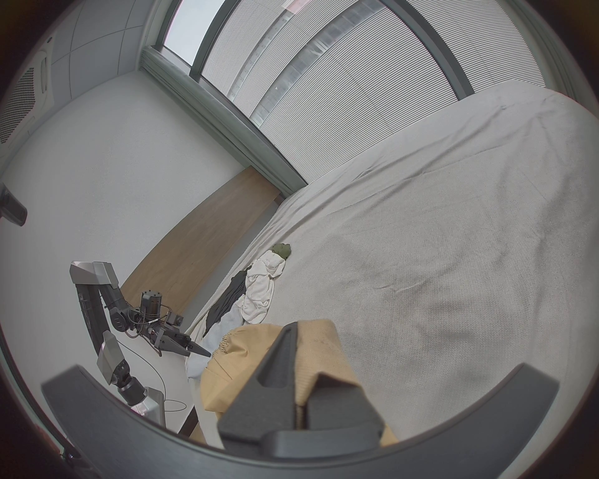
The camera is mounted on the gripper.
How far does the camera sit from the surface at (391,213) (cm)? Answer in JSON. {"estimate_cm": 33.2}
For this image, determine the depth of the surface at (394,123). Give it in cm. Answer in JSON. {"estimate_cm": 82.5}
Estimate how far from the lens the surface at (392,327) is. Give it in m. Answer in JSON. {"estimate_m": 0.175}
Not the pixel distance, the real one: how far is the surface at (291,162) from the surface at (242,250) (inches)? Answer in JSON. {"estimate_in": 34.6}
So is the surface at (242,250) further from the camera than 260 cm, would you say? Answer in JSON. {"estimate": false}
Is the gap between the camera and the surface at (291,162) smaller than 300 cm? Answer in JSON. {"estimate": true}
